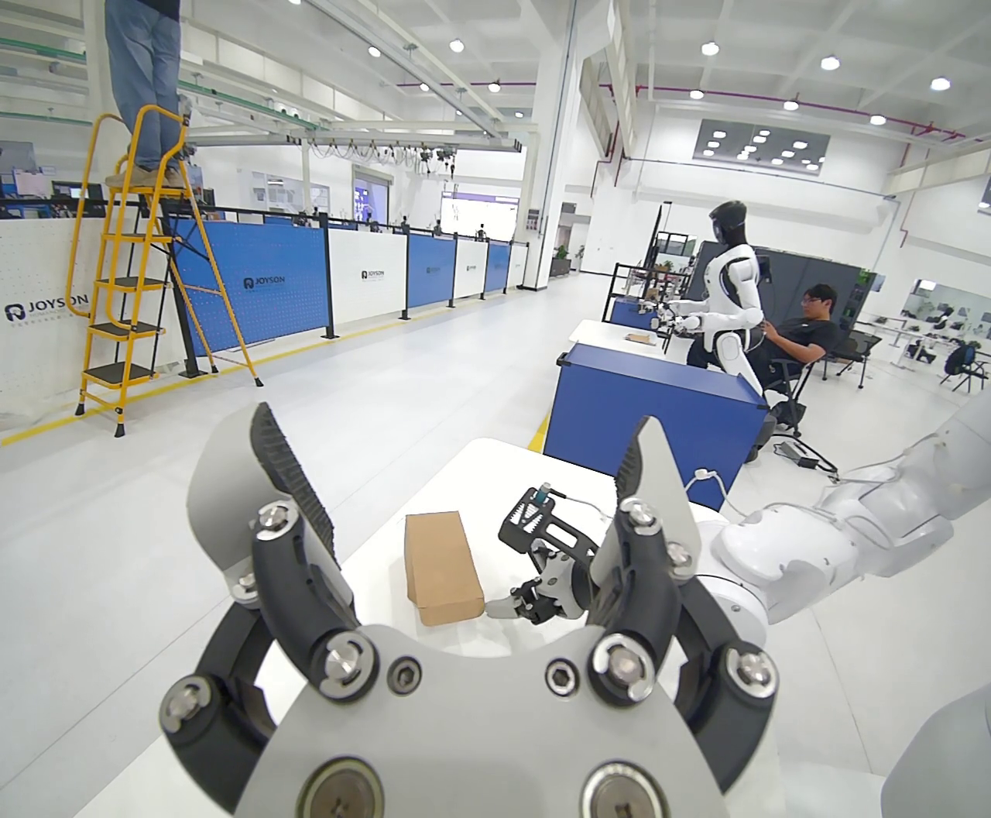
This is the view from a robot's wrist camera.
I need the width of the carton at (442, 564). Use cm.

8.8 cm

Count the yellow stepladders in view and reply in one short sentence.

There is one yellow stepladder.

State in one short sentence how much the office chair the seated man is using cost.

The photo doesn't show what the chair cost, so I can't tell.

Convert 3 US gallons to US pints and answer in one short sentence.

Three US gallons equal 24 US pints.

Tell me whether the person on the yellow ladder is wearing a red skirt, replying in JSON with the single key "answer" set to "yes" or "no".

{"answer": "no"}

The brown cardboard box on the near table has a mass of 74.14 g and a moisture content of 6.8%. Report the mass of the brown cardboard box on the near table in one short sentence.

The brown cardboard box has a mass of 74.14 g.

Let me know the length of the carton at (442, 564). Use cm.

15.5 cm

